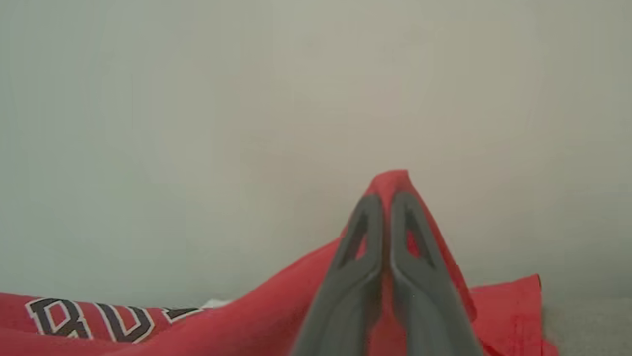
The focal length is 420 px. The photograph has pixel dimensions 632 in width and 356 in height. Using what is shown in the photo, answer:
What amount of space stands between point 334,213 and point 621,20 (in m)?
0.333

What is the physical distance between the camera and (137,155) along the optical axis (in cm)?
55.9

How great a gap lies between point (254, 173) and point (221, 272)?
175 mm

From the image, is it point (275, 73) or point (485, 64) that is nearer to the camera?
point (485, 64)

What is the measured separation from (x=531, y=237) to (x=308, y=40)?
29.4cm

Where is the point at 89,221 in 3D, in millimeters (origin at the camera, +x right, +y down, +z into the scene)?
(-312, 62, 653)

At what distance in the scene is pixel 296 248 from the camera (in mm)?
525

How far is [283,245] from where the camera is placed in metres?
0.533

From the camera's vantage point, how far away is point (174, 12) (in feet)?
1.468

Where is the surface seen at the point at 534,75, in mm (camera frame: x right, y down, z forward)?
(185, -89, 331)

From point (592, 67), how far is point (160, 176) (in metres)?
0.492

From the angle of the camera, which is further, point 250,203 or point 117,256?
point 117,256

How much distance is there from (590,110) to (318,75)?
0.825 ft

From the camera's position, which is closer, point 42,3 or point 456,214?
point 456,214

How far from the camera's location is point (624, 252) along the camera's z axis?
357 mm

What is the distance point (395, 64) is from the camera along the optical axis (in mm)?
378

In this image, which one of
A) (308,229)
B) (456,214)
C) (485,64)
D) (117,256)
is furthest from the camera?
(117,256)

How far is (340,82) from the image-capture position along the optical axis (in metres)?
0.408

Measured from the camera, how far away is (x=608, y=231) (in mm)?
356

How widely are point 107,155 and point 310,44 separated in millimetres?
320

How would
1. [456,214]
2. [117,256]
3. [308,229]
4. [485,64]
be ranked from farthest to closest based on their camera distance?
[117,256]
[308,229]
[456,214]
[485,64]

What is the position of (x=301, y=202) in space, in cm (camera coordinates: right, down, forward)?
(-1.6, 2.8, 49.1)

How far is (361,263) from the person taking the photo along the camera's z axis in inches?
3.23
